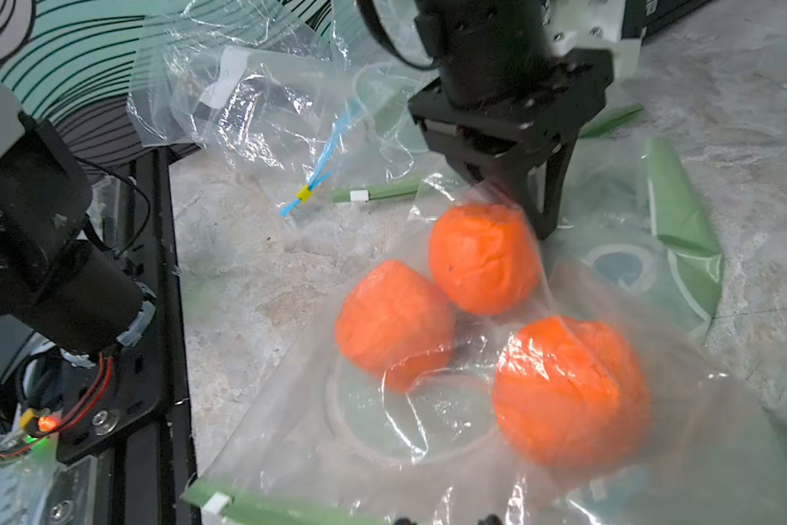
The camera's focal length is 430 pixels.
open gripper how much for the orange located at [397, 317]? 63 mm.
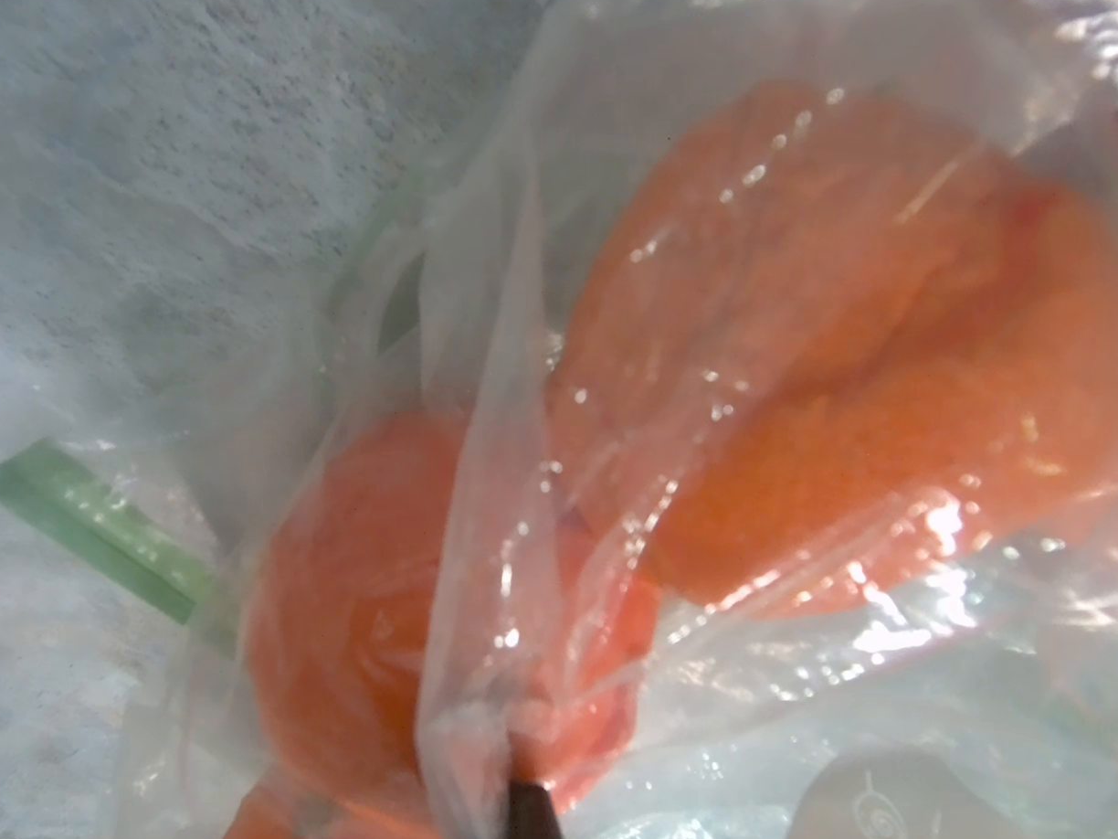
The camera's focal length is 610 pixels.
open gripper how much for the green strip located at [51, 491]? 17 mm.
